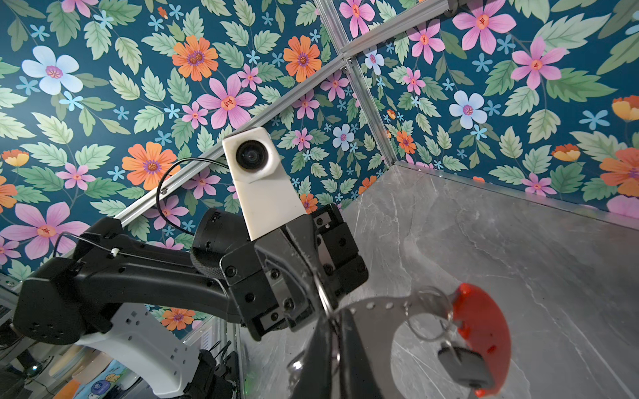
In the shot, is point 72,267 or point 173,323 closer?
point 72,267

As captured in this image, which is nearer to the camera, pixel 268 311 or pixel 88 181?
pixel 268 311

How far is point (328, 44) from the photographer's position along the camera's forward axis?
703mm

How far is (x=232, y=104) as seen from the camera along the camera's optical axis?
0.634 m

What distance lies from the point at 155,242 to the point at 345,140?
658 mm

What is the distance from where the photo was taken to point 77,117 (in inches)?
20.06

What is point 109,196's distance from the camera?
0.568 meters

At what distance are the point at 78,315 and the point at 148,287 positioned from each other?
11.0 centimetres

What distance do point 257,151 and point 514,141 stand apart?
20.94 inches

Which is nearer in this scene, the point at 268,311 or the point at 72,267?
the point at 268,311

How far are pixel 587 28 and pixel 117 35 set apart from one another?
86.1 centimetres

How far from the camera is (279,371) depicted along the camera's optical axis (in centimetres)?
48.3

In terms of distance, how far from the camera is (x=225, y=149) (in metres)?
0.153

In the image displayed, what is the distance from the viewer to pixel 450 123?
573 millimetres

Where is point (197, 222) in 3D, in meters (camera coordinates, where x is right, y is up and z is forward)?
(-0.415, -0.084, 0.676)

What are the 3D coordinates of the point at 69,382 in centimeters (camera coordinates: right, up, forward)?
(-75.1, -50.0, 63.5)

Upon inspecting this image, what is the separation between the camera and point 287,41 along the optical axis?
65.1 cm

